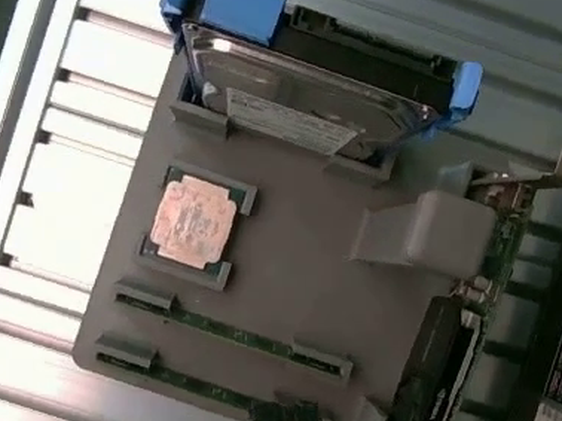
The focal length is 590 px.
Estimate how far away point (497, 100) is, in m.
0.364
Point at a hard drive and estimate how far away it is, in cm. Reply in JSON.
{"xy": [304, 79], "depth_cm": 21.5}
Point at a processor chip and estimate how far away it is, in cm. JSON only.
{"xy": [192, 225], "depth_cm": 34.1}
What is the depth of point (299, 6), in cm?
20.8
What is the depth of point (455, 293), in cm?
31.6
